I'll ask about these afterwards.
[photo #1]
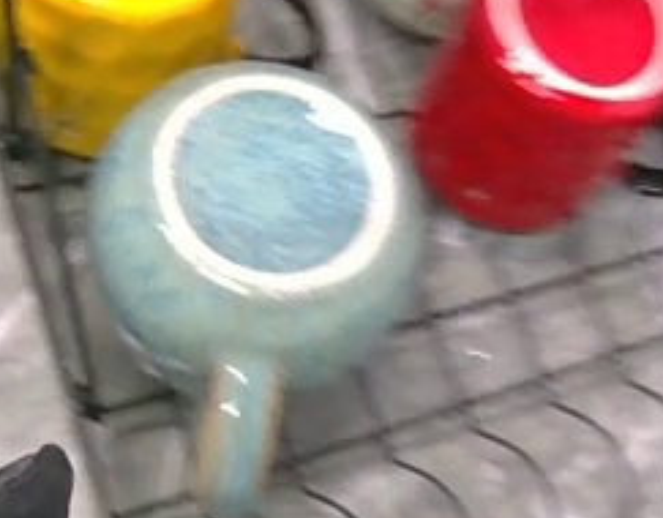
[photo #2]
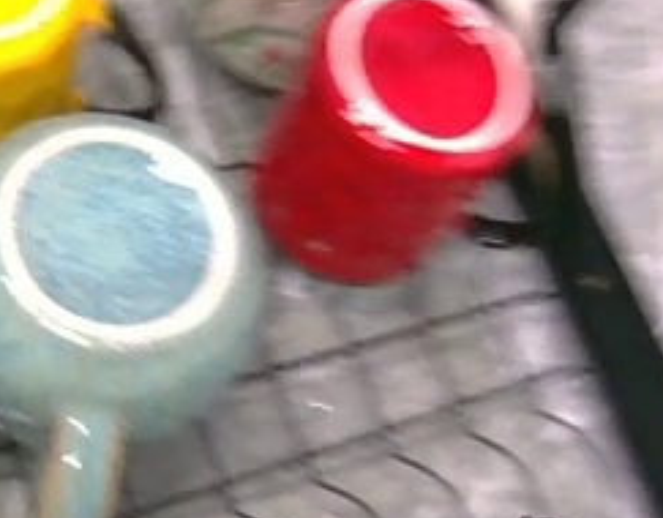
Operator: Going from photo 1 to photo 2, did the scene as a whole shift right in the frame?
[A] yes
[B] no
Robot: B
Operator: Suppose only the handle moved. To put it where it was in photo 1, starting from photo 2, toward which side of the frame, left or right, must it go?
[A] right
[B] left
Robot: A
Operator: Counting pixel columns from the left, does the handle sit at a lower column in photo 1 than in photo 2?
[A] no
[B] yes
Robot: A
